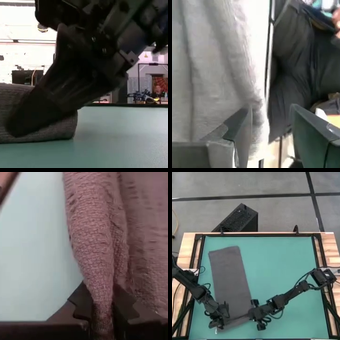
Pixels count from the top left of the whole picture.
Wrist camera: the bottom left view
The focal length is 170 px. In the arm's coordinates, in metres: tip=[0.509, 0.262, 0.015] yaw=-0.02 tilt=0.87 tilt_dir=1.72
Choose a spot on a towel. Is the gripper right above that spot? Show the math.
Towel: at (103, 307)
Where the gripper would land: (93, 286)
Offset right in the picture ≈ 0.005 m
Offset up in the picture ≈ -0.019 m
Picture right, in the arm's axes = (cos(yaw), sin(yaw)) = (cos(-0.02), sin(-0.02)) = (1.000, -0.020)
Picture up, in the arm's axes = (-sin(yaw), cos(yaw)) = (0.020, 1.000)
Move = offset right × picture right + offset up × picture up = 0.005 × (1.000, -0.020) + (-0.019) × (0.020, 1.000) = (0.005, -0.019) m
New position = tip + move = (0.509, 0.262) + (0.005, -0.019) = (0.514, 0.243) m
Distance to move = √(0.005² + (-0.019)²) = 0.01965 m
Lined up (within 0.02 m)? 0.01965 < 0.02, so yes
